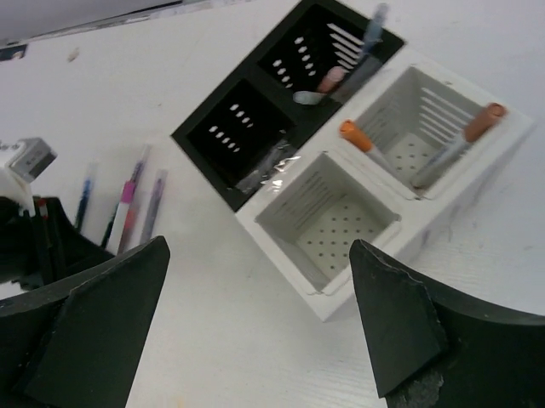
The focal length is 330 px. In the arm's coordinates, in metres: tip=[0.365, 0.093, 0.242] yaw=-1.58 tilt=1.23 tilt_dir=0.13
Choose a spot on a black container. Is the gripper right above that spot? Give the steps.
Black container: pixel (281, 102)
Spot straight below the gripper: (327, 279)
Offset right in the image ≈ -0.021 m
Offset up in the image ≈ 0.138 m
Image right, in the arm's axes = (cos(yaw), sin(yaw)) = (cos(-1.58), sin(-1.58)) = (-0.009, -1.000)
Image up, in the arm's axes = (-sin(yaw), cos(yaw)) = (1.000, -0.009)
Move = offset right × image right + offset up × image up = -0.021 × (-0.009, -1.000) + 0.138 × (1.000, -0.009) = (0.138, 0.020) m
New position = tip + move = (0.365, 0.093) + (0.138, 0.020) = (0.503, 0.113) m
Distance to move = √(0.138² + 0.020²) = 0.139 m
Lined up (within 0.02 m)? 0.139 ≥ 0.02, so no
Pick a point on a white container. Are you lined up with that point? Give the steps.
White container: pixel (358, 221)
Spot straight below the gripper: (327, 279)
Offset right in the image ≈ 0.021 m
Offset up in the image ≈ 0.061 m
Image right, in the arm's axes = (cos(yaw), sin(yaw)) = (cos(-1.58), sin(-1.58)) = (-0.009, -1.000)
Image up, in the arm's axes = (-sin(yaw), cos(yaw)) = (1.000, -0.009)
Move = offset right × image right + offset up × image up = 0.021 × (-0.009, -1.000) + 0.061 × (1.000, -0.009) = (0.061, -0.022) m
New position = tip + move = (0.365, 0.093) + (0.061, -0.022) = (0.426, 0.071) m
Distance to move = √(0.061² + (-0.022)²) = 0.065 m
Lined up (within 0.02 m)? 0.065 ≥ 0.02, so no
